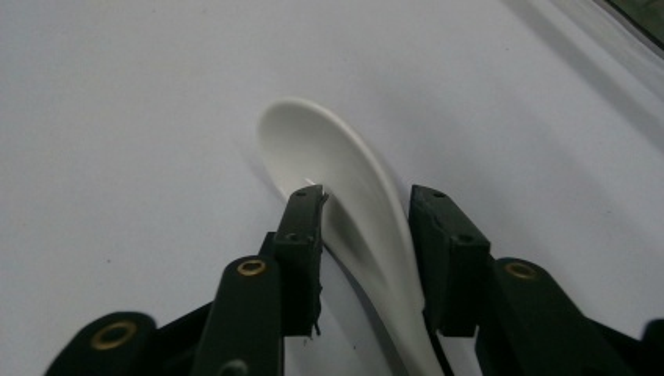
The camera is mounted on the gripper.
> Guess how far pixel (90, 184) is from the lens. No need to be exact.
12 centimetres, roughly.
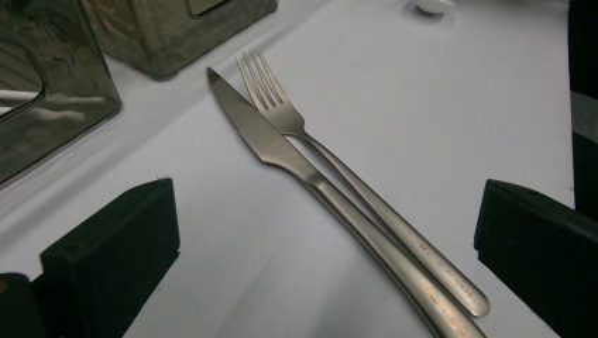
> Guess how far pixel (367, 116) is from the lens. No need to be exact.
21 centimetres, roughly.
